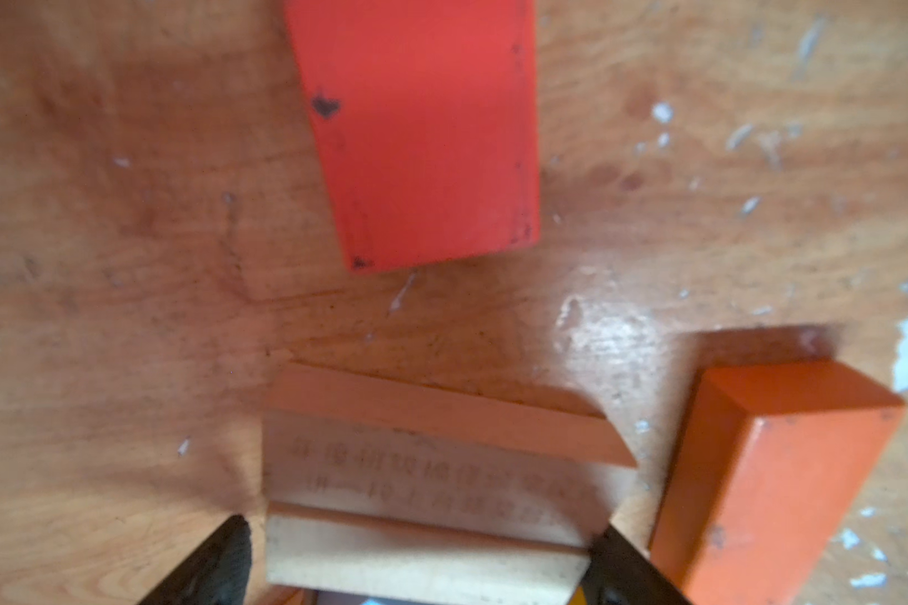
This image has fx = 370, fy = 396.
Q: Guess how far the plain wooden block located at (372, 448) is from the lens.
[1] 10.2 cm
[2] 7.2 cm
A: [2]
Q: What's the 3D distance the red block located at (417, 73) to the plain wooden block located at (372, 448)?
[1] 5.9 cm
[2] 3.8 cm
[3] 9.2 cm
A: [1]
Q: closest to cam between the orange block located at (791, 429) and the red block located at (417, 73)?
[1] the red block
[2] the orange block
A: [1]
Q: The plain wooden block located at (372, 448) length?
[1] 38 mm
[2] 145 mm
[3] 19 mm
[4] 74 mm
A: [4]
